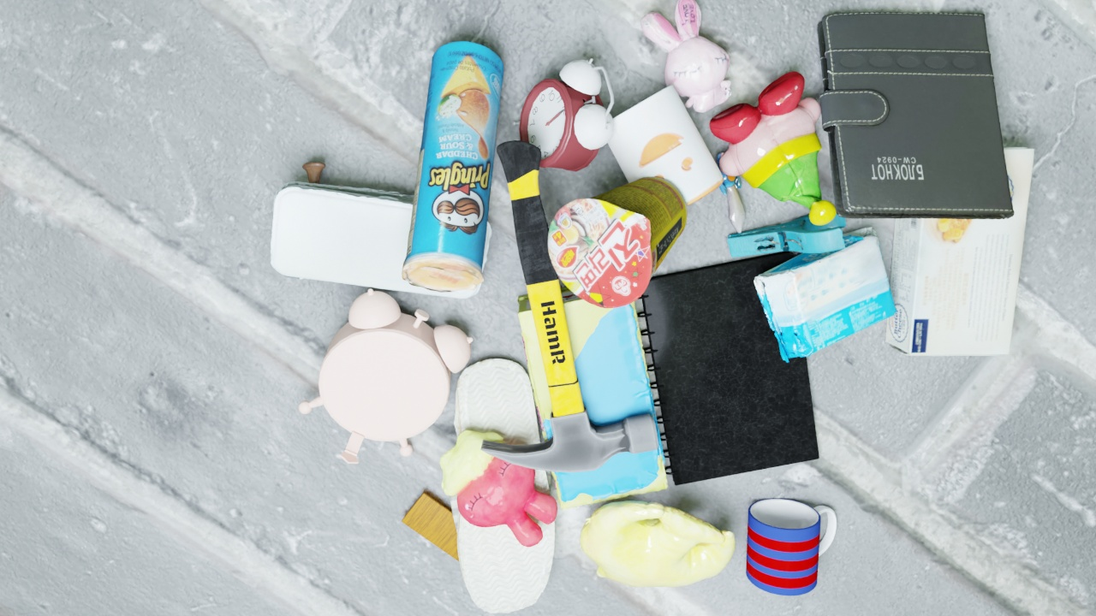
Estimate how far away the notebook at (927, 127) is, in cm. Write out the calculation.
Edges: (914, 13), (914, 218)
Real span ≈ 19.3 cm
Span in pixels = 218 - 13 = 205 px
Focal length ≈ 790 px
Depth = focal length * real span / span in pixels = 790 * 19.3 / 205 = 74.4 cm
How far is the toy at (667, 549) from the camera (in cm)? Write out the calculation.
Edges: (580, 534), (733, 554)
Real span ≈ 16.4 cm
Span in pixels = sqrt((733 - 580)^2 + (554 - 534)^2) = 154 px
Depth = focal length * real span / span in pixels = 790 * 16.4 / 154 = 84.1 cm
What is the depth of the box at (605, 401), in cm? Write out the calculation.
Edges: (571, 296), (611, 499)
Real span ≈ 21.6 cm
Span in pixels = sqrt((611 - 571)^2 + (499 - 296)^2) = 207 px
Depth = focal length * real span / span in pixels = 790 * 21.6 / 207 = 82.4 cm
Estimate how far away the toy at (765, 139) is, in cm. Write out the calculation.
Edges: (792, 71), (815, 225)
Real span ≈ 15.0 cm
Span in pixels = sqrt((815 - 792)^2 + (225 - 71)^2) = 156 px
Depth = focal length * real span / span in pixels = 790 * 15.0 / 156 = 76.0 cm
